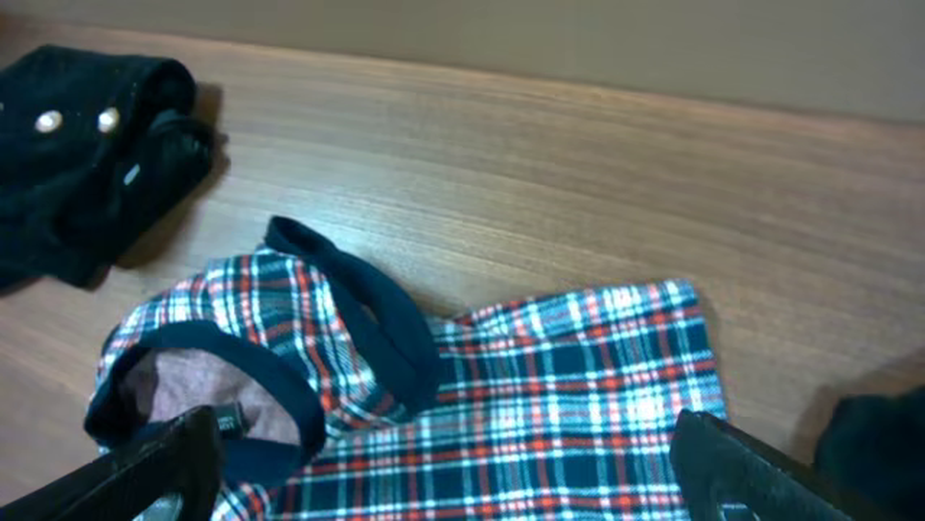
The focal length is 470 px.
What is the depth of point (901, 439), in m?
0.247
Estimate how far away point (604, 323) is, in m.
0.305
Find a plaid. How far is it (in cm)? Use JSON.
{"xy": [580, 366], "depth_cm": 30.2}
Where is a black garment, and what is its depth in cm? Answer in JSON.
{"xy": [94, 181], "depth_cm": 39.6}
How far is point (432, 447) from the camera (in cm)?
31.8
